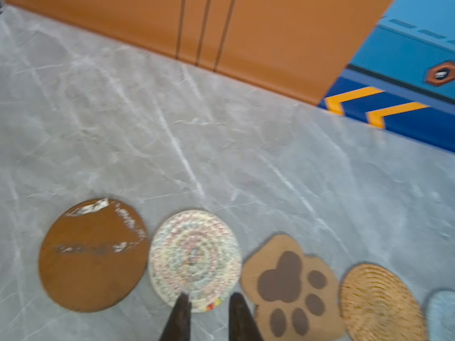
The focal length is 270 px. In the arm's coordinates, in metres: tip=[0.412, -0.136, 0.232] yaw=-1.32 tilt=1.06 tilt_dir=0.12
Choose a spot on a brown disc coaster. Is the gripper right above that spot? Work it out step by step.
Brown disc coaster: pixel (382, 314)
Where the gripper would land: (157, 334)
Gap right in the image ≈ 0.260 m
Gap up in the image ≈ 0.018 m
Image right, in the arm's axes = (cos(yaw), sin(yaw)) = (cos(-1.32), sin(-1.32)) = (0.248, -0.969)
Image up, in the arm's axes = (-sin(yaw), cos(yaw)) = (0.969, 0.248)
Move = gap right × image right + gap up × image up = 0.260 × (0.248, -0.969) + 0.018 × (0.969, 0.248) = (0.082, -0.247) m
Target = tip + move = (0.412, -0.136) + (0.082, -0.247) = (0.494, -0.383) m
Length of the move = √(0.082² + (-0.247)²) = 0.260 m
Lined up (within 0.02 m)? 0.260 ≥ 0.02, so no
